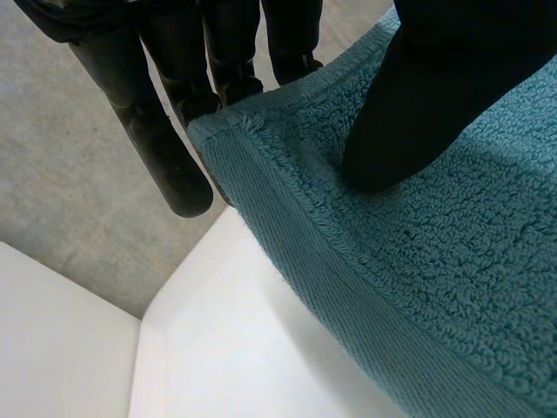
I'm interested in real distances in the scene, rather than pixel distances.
A straight line from the point at (160, 351) to the point at (221, 318) would be 11.9 centimeters long.
The estimated depth of the point at (101, 354) from the camera is 40.5 centimeters.
Looking at the point at (221, 318) and the point at (89, 140), the one further back is the point at (89, 140).
The picture puts the point at (98, 112) at a depth of 48.1 centimeters.
From the viewpoint of this photo, the point at (160, 351) is 39.1 centimeters away.
The point at (115, 210) appears at a camera distance of 51.5 centimeters.
